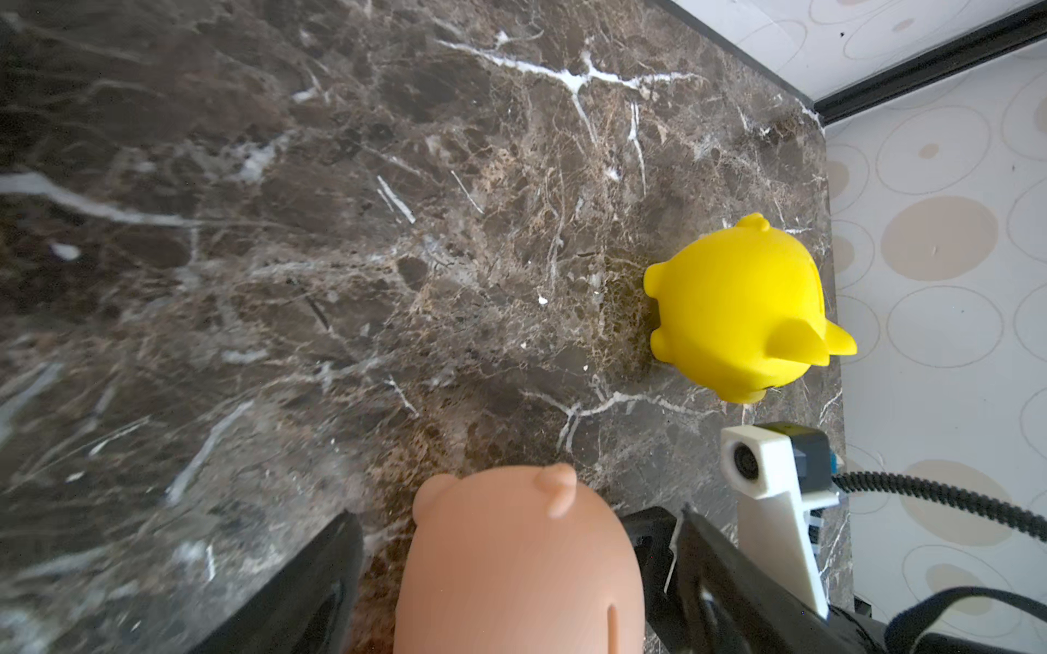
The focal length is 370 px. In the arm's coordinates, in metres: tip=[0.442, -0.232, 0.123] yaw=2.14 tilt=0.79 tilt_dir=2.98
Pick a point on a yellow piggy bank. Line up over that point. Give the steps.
Yellow piggy bank: at (743, 334)
Where the gripper would land: (397, 450)
Offset right in the image ≈ 0.193 m
Offset up in the image ≈ 0.058 m
Image right, in the arm's axes = (cos(yaw), sin(yaw)) = (cos(2.14), sin(2.14)) = (-0.539, 0.842)
Image up, in the arm's axes = (-sin(yaw), cos(yaw)) = (-0.842, -0.539)
Move = offset right × image right + offset up × image up = 0.193 × (-0.539, 0.842) + 0.058 × (-0.842, -0.539) = (-0.153, 0.131) m
Target = tip + move = (0.442, -0.232) + (-0.153, 0.131) = (0.289, -0.101) m
Length of the move = √((-0.153)² + 0.131²) = 0.201 m
Lined up before moving (within 0.02 m)? 0.201 ≥ 0.02, so no
